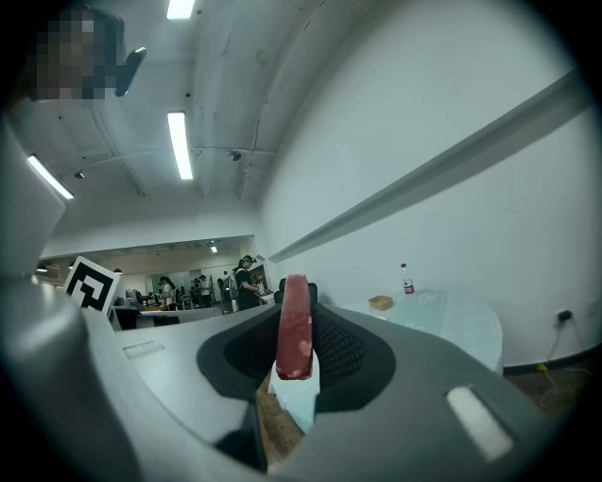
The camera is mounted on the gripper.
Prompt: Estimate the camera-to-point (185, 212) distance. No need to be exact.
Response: Its depth is about 2.8 meters.

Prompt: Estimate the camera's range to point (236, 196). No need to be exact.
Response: It's roughly 3.4 meters from the lens.

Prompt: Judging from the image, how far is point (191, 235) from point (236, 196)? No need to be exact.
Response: Estimated: 1.5 meters.

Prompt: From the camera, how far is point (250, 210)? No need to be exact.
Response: 3.5 meters, roughly.

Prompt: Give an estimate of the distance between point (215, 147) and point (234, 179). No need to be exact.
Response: My estimate is 1.0 meters.

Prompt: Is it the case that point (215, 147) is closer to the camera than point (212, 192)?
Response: Yes

